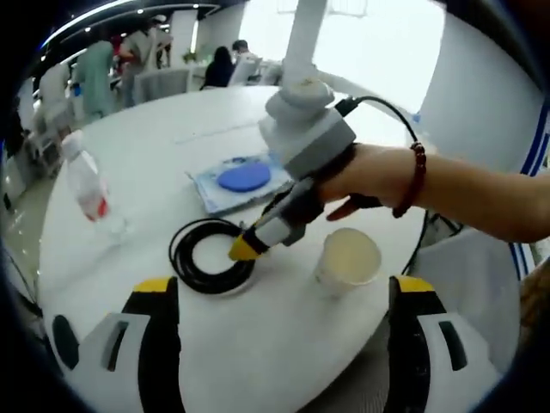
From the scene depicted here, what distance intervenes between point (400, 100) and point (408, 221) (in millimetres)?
2172

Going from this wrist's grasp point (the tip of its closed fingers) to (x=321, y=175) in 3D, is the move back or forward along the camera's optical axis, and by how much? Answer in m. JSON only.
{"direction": "forward", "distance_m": 0.022}

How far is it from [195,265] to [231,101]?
744mm

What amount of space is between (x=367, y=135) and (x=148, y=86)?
132.6 centimetres

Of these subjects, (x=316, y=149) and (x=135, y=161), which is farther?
(x=135, y=161)

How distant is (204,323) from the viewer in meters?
0.159

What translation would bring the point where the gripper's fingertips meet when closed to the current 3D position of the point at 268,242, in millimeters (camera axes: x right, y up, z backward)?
(-9, 17, -28)

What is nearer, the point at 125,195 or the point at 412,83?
the point at 125,195

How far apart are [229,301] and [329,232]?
0.187 metres

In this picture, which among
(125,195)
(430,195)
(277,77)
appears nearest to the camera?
(430,195)

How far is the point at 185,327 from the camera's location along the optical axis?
149 mm

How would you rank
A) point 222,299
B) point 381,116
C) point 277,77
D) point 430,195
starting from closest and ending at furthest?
1. point 430,195
2. point 222,299
3. point 381,116
4. point 277,77

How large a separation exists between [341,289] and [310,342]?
76 mm

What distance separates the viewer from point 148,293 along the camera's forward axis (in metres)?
0.065

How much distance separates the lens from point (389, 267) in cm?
25.8

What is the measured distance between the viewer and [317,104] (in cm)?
11.7

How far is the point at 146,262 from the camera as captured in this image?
18.8 centimetres

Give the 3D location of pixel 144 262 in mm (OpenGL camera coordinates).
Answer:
(-188, -82, -187)

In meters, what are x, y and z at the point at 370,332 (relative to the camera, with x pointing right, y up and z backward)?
(0.119, -0.174, -0.177)

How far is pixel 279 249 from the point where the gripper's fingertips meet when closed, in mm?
130

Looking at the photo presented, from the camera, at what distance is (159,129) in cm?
44.8

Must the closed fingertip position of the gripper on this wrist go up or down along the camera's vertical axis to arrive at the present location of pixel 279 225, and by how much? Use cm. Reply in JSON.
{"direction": "up", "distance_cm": 3.2}

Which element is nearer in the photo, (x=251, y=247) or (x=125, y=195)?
(x=251, y=247)

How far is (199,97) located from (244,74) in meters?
1.438

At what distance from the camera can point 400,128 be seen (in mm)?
1197

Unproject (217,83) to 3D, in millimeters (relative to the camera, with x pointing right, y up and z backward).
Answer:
(-773, 1436, -1751)

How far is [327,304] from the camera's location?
20.4 centimetres
